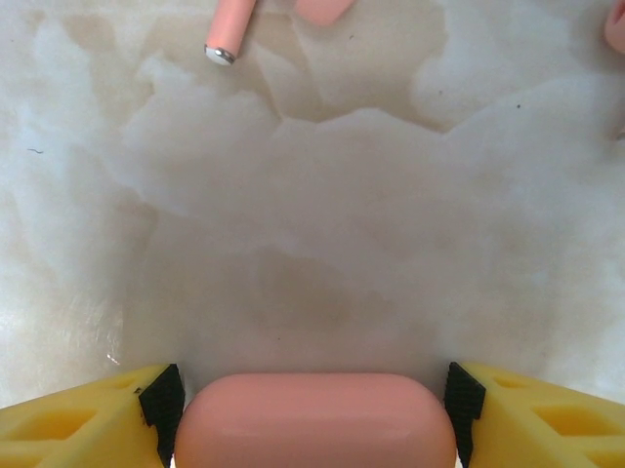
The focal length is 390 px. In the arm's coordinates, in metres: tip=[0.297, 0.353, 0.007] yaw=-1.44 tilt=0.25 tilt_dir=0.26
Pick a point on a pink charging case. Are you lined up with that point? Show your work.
Pink charging case: at (314, 424)
Going straight down, the gripper lands at: (315, 383)
Error right in the image ≈ 0.000 m
Error up in the image ≈ 0.003 m
Image right, in the arm's axes = (cos(yaw), sin(yaw)) = (cos(-1.44), sin(-1.44)) = (0.130, -0.991)
Image up, in the arm's axes = (-sin(yaw), cos(yaw)) = (0.991, 0.130)
Move = error right * image right + error up * image up = 0.000 * (0.130, -0.991) + 0.003 * (0.991, 0.130) = (0.003, 0.000) m
Target = tip + move = (0.297, 0.353) + (0.003, 0.000) = (0.300, 0.353) m
Length of the move = sqrt(0.003^2 + 0.000^2) = 0.003 m
Lined up (within 0.02 m)? 0.003 < 0.02, so yes
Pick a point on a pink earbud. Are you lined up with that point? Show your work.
Pink earbud: at (231, 23)
Going straight down, the gripper lands at: (315, 383)
Error right in the image ≈ -0.016 m
Error up in the image ≈ 0.079 m
Image right, in the arm's axes = (cos(yaw), sin(yaw)) = (cos(-1.44), sin(-1.44)) = (0.130, -0.991)
Image up, in the arm's axes = (-sin(yaw), cos(yaw)) = (0.991, 0.130)
Move = error right * image right + error up * image up = -0.016 * (0.130, -0.991) + 0.079 * (0.991, 0.130) = (0.076, 0.026) m
Target = tip + move = (0.297, 0.353) + (0.076, 0.026) = (0.373, 0.379) m
Length of the move = sqrt(0.076^2 + 0.026^2) = 0.080 m
Lined up (within 0.02 m)? 0.080 >= 0.02, so no
